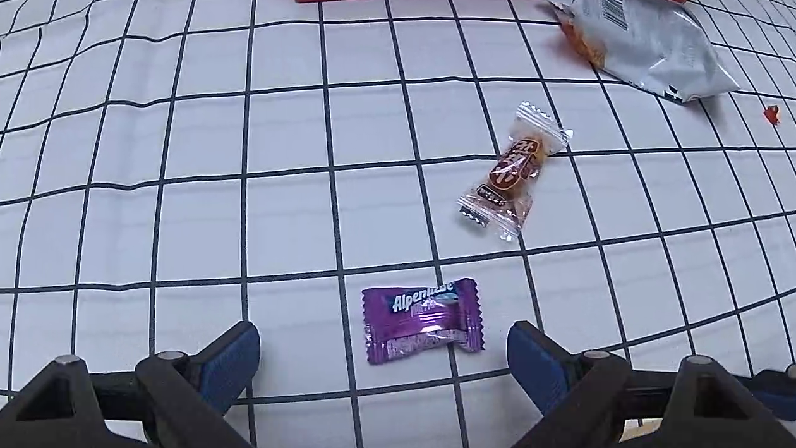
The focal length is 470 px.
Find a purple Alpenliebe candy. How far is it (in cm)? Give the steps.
Position in the image: (421, 320)
Endpoints: (364, 327), (480, 315)
Span in pixels = sqrt((480 - 364)^2 + (327 - 315)^2) = 117 px
Actual span ≈ 4.4 cm
Depth = focal length * actual span / span in pixels = 470 * 4.4 / 117 = 17.7 cm
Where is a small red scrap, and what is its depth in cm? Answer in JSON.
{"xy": [774, 114], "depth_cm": 24.5}
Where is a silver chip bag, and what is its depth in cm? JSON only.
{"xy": [639, 38], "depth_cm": 22.7}
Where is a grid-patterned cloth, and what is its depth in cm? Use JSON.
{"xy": [199, 110], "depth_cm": 21.1}
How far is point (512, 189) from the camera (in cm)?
19.2
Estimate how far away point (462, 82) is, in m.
0.229
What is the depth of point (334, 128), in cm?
21.1
